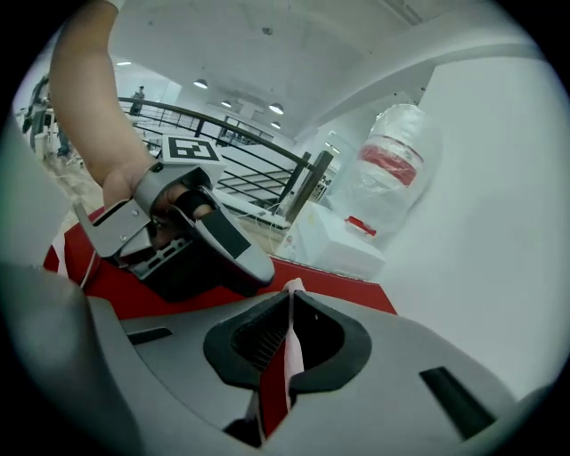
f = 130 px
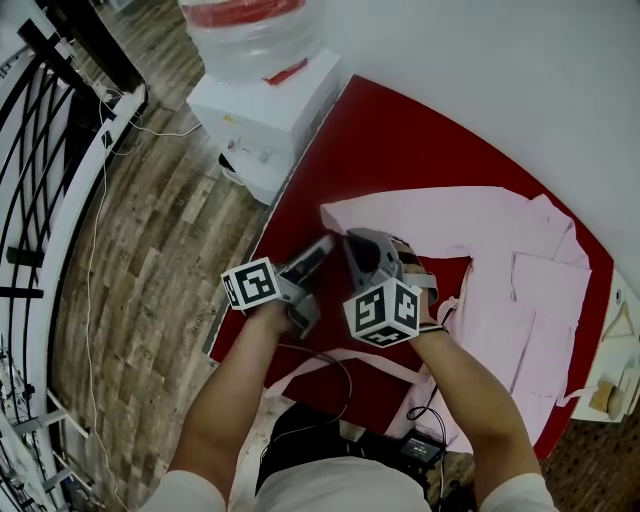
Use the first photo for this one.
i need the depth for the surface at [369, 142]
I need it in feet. 1.1 feet.
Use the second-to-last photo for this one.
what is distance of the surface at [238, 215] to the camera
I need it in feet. 5.8 feet.
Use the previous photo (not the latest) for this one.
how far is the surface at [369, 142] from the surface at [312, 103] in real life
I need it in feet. 14.3 feet.
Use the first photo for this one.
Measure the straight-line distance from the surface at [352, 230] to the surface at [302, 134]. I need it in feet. 16.0 feet.
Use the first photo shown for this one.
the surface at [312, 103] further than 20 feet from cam Nope.
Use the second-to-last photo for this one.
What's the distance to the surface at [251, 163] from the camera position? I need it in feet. 6.7 feet.
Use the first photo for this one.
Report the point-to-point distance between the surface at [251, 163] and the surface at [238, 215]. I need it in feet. 3.0 feet.
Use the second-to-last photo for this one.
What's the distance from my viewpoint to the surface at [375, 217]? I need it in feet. 1.2 feet.
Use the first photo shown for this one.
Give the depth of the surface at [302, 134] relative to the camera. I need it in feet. 13.5 feet.
